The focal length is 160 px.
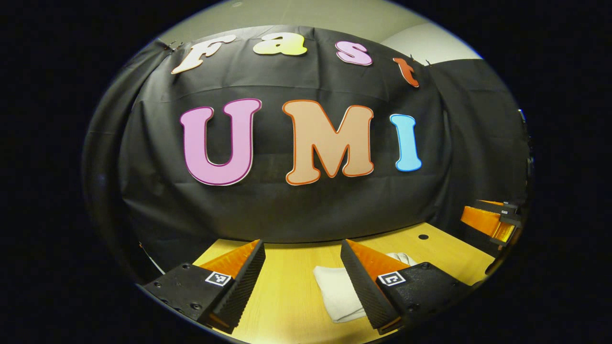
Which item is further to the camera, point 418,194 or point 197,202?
point 418,194

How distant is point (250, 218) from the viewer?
0.56m

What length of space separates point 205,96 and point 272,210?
2.042 feet

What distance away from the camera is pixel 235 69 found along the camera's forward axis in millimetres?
483

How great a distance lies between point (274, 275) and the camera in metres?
0.36

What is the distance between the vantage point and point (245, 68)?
0.49 m

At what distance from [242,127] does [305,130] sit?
22.4 cm

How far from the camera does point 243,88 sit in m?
0.49

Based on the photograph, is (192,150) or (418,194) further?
(418,194)

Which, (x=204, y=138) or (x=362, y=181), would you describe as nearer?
(x=204, y=138)

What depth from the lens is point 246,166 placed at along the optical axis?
1.651ft

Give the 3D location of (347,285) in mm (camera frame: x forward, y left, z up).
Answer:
(284, -108, -324)

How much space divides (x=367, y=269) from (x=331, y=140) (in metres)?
0.54

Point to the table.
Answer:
(281, 305)

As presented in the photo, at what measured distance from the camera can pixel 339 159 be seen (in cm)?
57.4

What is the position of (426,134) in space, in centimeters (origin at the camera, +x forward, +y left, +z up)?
(64.4, -69.2, 26.5)

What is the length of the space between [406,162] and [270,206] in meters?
0.65

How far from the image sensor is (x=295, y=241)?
605mm
